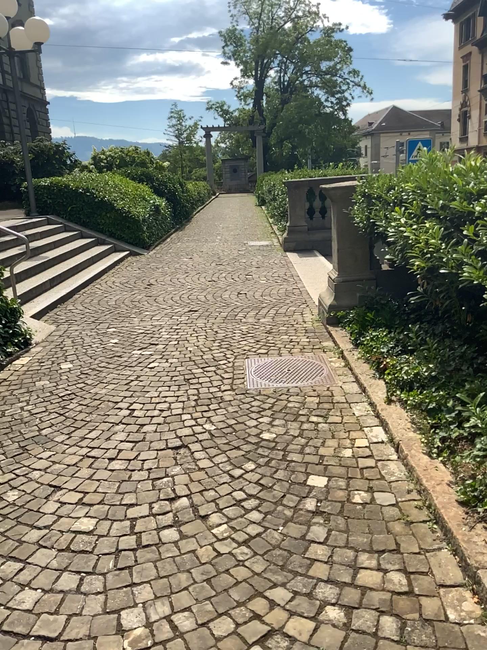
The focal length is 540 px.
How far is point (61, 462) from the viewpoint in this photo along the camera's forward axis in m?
3.06

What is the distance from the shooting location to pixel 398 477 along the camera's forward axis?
2.74m

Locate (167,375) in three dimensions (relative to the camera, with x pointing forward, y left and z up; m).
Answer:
(4.46, 0.62, -0.48)

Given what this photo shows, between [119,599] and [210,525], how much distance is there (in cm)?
54

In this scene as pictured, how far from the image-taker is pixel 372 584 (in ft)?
6.71

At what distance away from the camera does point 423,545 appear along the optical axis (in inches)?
87.5

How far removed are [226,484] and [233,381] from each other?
1.51 m

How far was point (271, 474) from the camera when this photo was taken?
2.86 meters

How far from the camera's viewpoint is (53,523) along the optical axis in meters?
2.51

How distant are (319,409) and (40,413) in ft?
6.34

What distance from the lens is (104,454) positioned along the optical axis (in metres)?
3.13

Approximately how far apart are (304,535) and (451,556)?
0.60 metres

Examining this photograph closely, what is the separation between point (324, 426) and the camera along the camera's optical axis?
11.1 feet

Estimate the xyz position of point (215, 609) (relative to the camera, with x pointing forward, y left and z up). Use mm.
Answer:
(1966, 98, -1062)

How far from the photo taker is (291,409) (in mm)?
3660

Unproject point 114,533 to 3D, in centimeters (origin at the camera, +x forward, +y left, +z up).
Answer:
(242, 58, -96)

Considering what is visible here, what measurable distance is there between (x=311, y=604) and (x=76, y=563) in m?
0.98
